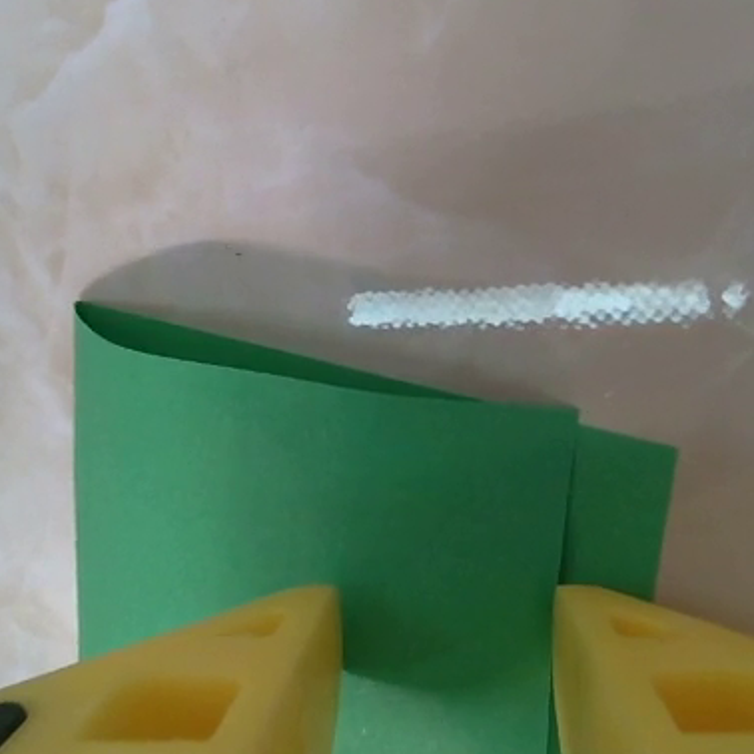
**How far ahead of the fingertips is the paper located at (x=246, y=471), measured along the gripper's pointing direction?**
0.022 m

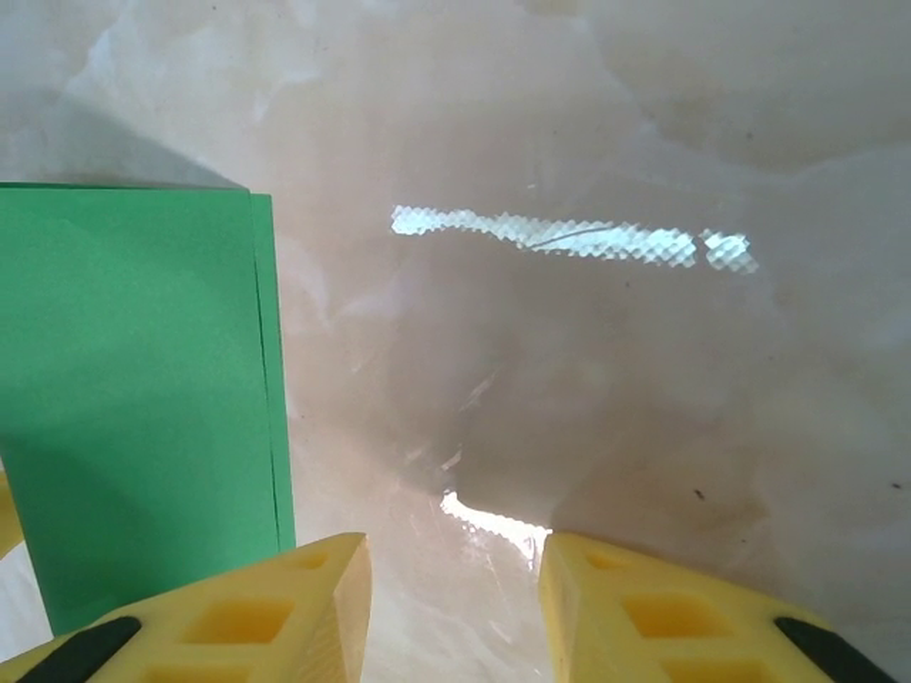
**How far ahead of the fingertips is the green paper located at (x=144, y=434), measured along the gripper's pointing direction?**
0.029 m

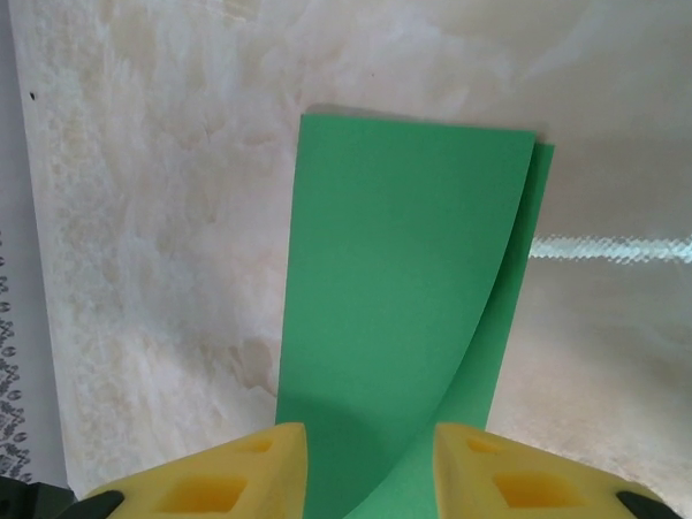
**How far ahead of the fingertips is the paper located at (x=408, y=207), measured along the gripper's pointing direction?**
0.067 m

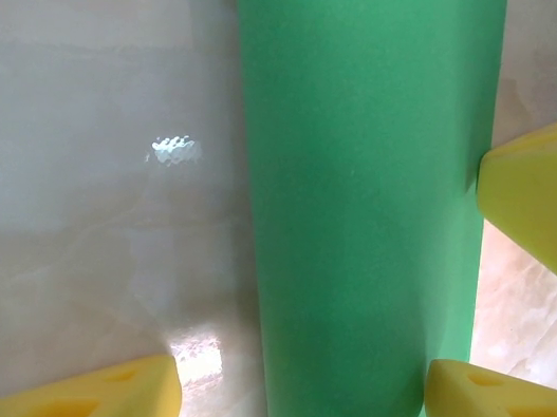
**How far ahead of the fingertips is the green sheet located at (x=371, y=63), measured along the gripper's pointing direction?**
0.005 m

